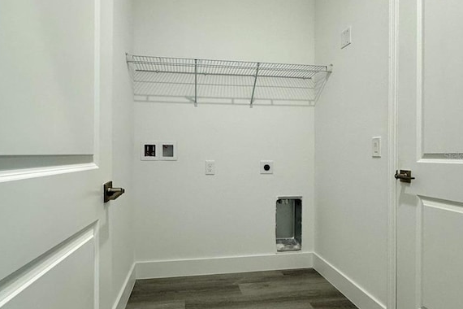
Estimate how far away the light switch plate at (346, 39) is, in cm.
189.7
